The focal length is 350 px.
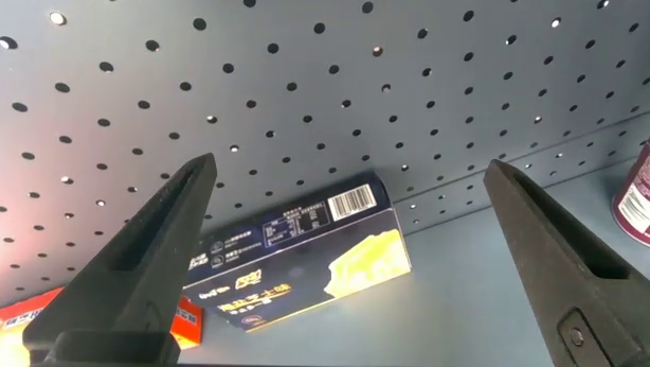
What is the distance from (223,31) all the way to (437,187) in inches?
7.81

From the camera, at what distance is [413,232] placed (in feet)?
1.07

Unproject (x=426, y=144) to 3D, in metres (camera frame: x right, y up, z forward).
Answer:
(0.072, 0.027, 0.249)

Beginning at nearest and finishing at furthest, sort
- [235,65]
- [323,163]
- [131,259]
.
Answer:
[131,259] < [235,65] < [323,163]

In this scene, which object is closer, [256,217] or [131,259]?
[131,259]

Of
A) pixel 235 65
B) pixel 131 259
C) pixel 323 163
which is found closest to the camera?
pixel 131 259

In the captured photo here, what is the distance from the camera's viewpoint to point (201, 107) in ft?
0.64

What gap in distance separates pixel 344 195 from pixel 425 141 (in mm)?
68

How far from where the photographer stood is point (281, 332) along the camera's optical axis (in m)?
0.30

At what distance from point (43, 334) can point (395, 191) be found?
0.24m

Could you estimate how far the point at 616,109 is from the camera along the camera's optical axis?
256mm

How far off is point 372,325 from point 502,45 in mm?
222

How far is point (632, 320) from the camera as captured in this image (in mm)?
68

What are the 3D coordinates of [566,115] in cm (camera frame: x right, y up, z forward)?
(17.3, 4.9, 25.1)

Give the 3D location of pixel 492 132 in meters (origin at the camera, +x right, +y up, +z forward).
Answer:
(0.120, 0.037, 0.251)

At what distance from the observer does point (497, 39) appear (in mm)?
199

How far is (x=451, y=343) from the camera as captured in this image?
26.1 cm

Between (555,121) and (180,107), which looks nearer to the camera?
(180,107)

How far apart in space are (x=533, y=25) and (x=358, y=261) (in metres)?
0.18

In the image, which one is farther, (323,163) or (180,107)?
(323,163)

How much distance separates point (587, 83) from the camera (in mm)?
233

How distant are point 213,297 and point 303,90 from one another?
16.1 cm

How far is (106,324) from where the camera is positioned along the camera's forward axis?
65 mm
